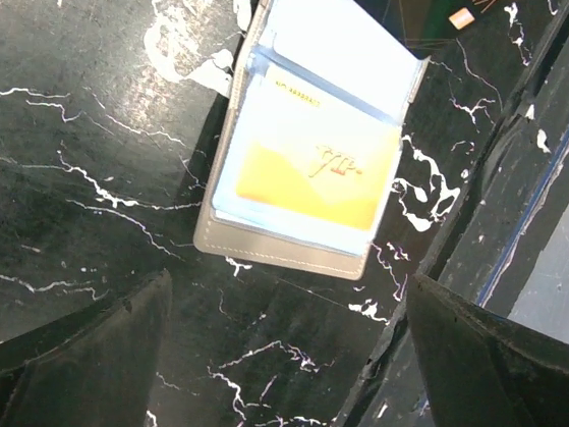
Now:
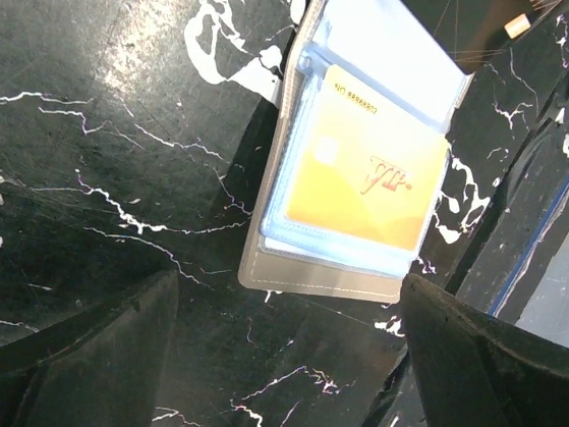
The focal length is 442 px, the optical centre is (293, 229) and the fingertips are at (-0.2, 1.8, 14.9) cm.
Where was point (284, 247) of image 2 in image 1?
[236, 219]
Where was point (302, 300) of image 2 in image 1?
[271, 276]
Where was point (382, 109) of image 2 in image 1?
[325, 103]
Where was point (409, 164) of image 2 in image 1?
[358, 152]
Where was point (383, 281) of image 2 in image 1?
[343, 258]
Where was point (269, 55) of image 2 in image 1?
[221, 57]
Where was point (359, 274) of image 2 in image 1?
[317, 249]
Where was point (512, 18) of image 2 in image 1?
[455, 12]
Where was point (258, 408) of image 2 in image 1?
[235, 377]
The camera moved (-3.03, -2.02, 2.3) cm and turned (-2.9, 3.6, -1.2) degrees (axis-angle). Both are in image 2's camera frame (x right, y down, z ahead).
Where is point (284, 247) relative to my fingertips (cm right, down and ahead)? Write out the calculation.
Same point in image 1: (236, 219)
Lens distortion: small
Corrected for the turn = (236, 219) rotated by (2.9, -3.6, 1.2) degrees = (208, 195)
Shift in x = 208 - 284 = -76 px
Pixels from centre = 208 - 293 = -85 px
Depth = (focal length · move right - pixels from centre · move ahead) / shift = (442 · (-3.03) - (-85) · 2.3) / (-76) = (-1339.26 - (-195.5)) / (-76) = -1143.76 / (-76) = 15.0 cm
Right of the camera = (x - centre x) · depth / focal length = (284 - 293) · 15.0 / 442 = -0.3 cm
Down from the camera = (y - centre y) · depth / focal length = (247 - 229) · 15.0 / 442 = 0.6 cm
Offset = (right, down, depth) - fingertips = (-0.3, 0.6, 15.0) - (-0.2, 1.8, 14.9) = (-0.1, -1.2, 0.1) cm
Between the fingers? maybe
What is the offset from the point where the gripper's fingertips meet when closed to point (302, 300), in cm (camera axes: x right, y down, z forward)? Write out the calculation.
Same point in image 1: (271, 276)
Lens distortion: small
Corrected for the turn = (271, 276) rotated by (2.9, -3.6, 1.2) degrees = (242, 253)
Shift in x = 242 - 302 = -60 px
Pixels from centre = 242 - 293 = -51 px
Depth = (focal length · move right - pixels from centre · move ahead) / shift = (442 · (-3.03) - (-51) · 2.3) / (-60) = (-1339.26 - (-117.3)) / (-60) = -1221.96 / (-60) = 20.4 cm
Right of the camera = (x - centre x) · depth / focal length = (302 - 293) · 20.4 / 442 = 0.4 cm
Down from the camera = (y - centre y) · depth / focal length = (300 - 229) · 20.4 / 442 = 3.3 cm
Offset = (right, down, depth) - fingertips = (0.4, 3.3, 20.4) - (-0.2, 1.8, 14.9) = (0.6, 1.5, 5.5) cm
Between the fingers? no
